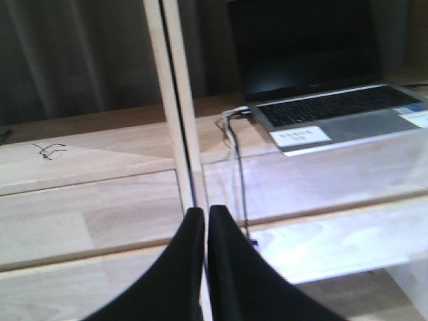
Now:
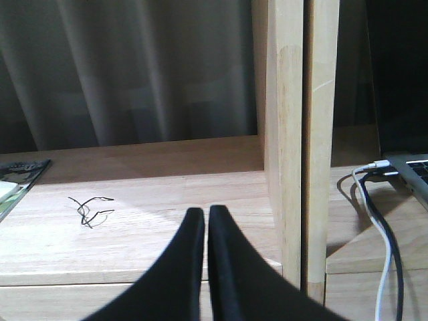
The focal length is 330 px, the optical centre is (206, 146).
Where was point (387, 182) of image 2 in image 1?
[245, 118]
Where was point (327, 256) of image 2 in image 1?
[200, 153]
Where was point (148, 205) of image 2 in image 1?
[91, 145]
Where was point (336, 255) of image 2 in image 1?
[205, 152]
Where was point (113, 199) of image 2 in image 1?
[65, 145]
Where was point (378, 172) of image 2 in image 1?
[240, 113]
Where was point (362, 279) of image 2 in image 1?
[222, 165]
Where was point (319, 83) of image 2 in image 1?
[176, 48]
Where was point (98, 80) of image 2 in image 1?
[44, 68]
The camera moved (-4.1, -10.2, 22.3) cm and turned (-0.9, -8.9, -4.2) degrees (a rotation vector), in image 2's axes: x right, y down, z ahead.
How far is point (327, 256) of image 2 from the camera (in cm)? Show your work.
In image 1: (200, 153)
Lens distortion: small
Without the rotation = (200, 153) rotated by (0.9, 8.9, 4.2) degrees = (251, 149)
Shift in y = 149 − 256 = -107 px
Pixels from centre = 149 − 146 = 3 px
Depth = (focal length × move down − pixels from centre × move ahead) ÷ shift = (330 × (-10.2) − 3 × 22.3) ÷ (-107) = (-3366 − 66.9) ÷ (-107) = -3432.9 ÷ (-107) = 32.1 cm
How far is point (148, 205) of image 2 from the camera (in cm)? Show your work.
In image 1: (91, 145)
Lens distortion: small
Without the rotation = (91, 145) rotated by (0.9, 8.9, 4.2) degrees = (146, 134)
Shift in y = 134 − 205 = -71 px
Pixels from centre = 134 − 146 = -12 px
Depth = (focal length × move down − pixels from centre × move ahead) ÷ shift = (330 × (-10.2) − (-12) × 22.3) ÷ (-71) = (-3366 − (-267.6)) ÷ (-71) = -3098.4 ÷ (-71) = 43.6 cm
